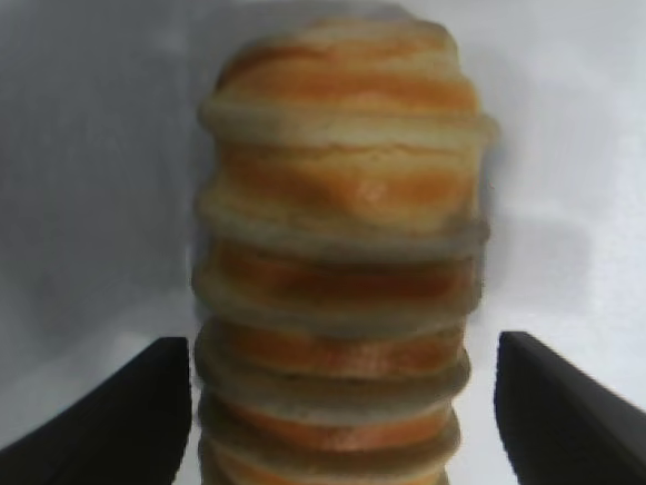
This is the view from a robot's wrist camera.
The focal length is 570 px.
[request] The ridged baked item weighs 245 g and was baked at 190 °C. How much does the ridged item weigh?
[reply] 245 g
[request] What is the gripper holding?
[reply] The gripper doesn't appear to be holding anything.
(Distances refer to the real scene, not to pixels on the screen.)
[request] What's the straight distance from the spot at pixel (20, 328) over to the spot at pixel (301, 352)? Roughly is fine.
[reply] 10 centimeters
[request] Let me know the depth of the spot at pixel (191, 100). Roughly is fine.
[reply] 14 centimeters
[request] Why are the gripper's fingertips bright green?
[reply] They aren't green; the fingertips are black.
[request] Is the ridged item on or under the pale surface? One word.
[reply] On
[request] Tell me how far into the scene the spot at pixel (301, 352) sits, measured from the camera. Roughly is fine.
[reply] 10 centimeters
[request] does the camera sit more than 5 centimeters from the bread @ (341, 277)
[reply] yep
